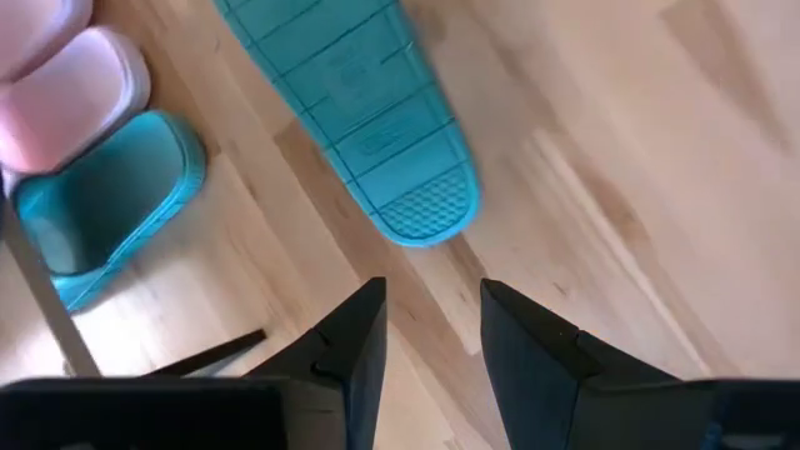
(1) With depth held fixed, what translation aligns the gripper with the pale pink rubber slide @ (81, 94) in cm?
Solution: left 28.6; up 4.7
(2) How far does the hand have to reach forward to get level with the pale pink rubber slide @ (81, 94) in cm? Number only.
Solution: 26.4
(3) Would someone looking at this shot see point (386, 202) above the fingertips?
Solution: yes
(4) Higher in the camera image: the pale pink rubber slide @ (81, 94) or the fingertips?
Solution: the pale pink rubber slide @ (81, 94)
